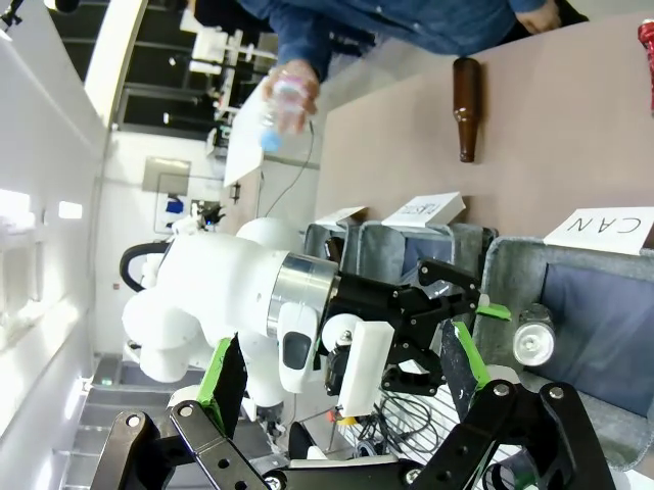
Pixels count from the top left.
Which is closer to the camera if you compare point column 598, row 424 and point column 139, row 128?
Point column 598, row 424 is closer to the camera.
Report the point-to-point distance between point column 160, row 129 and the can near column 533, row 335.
Best guess: 624 cm.
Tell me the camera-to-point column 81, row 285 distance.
About 437 cm from the camera.
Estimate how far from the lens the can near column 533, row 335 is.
It's about 36 cm away.
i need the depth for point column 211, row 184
589 cm from the camera.
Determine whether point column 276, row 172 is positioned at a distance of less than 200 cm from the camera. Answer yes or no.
no
